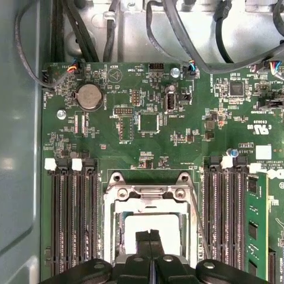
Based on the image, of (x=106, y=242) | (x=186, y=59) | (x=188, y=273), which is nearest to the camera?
(x=188, y=273)

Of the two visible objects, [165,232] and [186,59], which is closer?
[165,232]

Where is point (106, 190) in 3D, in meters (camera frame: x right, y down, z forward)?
(-0.029, 0.039, 0.190)

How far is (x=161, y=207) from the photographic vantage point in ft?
0.612

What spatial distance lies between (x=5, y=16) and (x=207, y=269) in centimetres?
17.9

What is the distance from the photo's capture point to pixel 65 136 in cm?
19.3

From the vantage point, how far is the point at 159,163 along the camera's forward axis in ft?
0.640

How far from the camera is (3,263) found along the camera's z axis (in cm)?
13.8

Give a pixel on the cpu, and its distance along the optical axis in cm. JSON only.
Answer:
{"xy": [150, 222], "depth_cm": 18.5}

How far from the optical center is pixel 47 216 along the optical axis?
18.9 cm

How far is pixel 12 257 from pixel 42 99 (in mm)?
120

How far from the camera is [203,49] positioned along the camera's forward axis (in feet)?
0.691

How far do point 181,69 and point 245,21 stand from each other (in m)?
0.079

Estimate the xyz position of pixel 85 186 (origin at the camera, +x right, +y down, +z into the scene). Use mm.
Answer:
(-46, 36, 190)

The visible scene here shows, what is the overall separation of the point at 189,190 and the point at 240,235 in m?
0.057

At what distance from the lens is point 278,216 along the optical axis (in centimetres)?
19.8

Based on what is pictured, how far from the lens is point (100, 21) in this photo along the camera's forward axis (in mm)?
214

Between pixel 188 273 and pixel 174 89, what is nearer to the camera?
pixel 188 273
